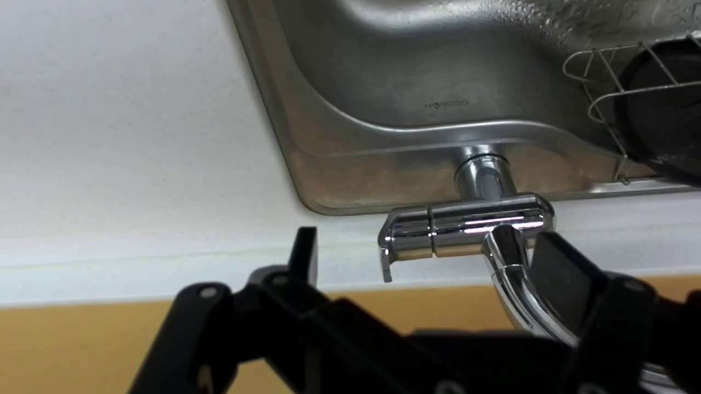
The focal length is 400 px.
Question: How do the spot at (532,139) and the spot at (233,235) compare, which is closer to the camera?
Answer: Going with the spot at (532,139).

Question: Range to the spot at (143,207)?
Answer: The camera is 16.6 in from the spot at (143,207).

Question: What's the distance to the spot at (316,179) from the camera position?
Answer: Roughly 15.9 in from the viewpoint.

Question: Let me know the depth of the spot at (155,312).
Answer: The depth is 18.4 in.

